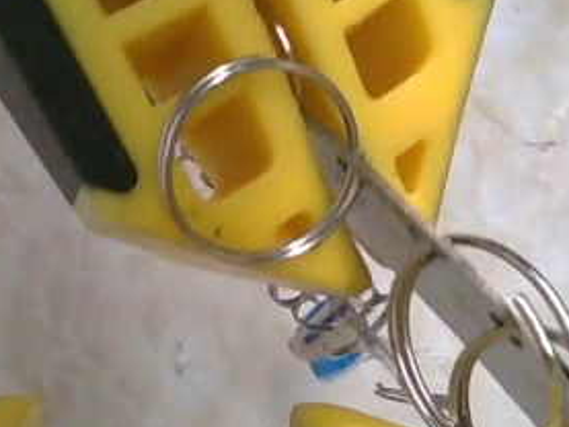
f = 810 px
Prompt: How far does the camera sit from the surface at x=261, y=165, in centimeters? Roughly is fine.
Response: The surface at x=261, y=165 sits about 9 cm away.

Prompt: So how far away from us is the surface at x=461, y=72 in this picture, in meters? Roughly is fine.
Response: Somewhere near 0.10 m.

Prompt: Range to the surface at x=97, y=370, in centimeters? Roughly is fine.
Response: Somewhere near 35 cm.

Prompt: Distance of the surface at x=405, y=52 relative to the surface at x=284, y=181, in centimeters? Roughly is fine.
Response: Close to 2 cm.

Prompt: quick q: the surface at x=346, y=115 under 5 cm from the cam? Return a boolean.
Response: false

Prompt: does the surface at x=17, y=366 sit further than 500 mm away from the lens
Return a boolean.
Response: false

